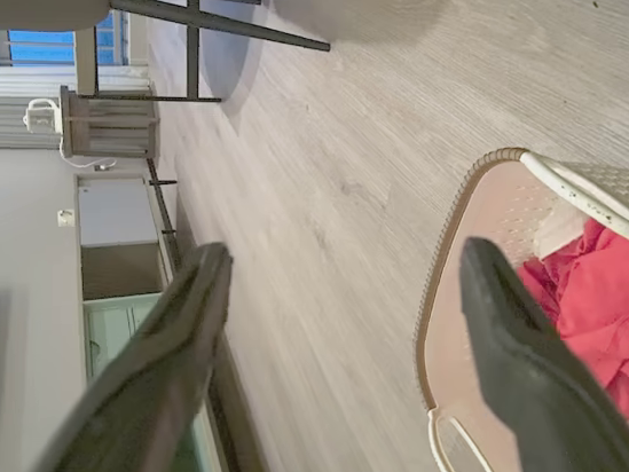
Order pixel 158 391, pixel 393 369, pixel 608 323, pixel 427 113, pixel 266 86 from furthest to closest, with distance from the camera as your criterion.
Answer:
pixel 266 86 → pixel 393 369 → pixel 427 113 → pixel 608 323 → pixel 158 391

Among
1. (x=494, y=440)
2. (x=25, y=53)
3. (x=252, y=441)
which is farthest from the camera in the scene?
(x=25, y=53)

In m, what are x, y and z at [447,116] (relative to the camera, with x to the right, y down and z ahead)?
(0.179, -0.161, 0.743)

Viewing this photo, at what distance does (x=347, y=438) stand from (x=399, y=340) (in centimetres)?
34.4

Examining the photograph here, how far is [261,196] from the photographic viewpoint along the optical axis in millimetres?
1598

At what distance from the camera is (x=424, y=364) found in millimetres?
586

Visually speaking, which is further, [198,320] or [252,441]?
[252,441]

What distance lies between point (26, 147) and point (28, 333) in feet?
5.303

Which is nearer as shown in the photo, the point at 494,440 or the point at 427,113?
the point at 494,440

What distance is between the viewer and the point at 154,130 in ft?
11.638

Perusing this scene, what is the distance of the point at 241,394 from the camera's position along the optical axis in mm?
2007

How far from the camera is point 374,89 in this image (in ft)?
3.063

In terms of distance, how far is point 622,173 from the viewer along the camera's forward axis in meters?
0.429

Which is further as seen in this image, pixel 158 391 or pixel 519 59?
pixel 519 59

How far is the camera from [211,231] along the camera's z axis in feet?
7.484

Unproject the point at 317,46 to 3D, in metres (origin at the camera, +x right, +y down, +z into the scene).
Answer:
(0.007, -0.377, 1.090)

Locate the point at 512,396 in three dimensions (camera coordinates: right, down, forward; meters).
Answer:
(0.030, 0.024, 0.088)

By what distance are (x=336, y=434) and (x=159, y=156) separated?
272.4 cm

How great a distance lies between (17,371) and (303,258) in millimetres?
1650

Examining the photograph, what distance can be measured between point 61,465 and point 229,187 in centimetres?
193.3

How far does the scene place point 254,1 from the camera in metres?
1.475

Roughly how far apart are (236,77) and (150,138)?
1.989 metres

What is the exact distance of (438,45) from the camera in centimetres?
74.6
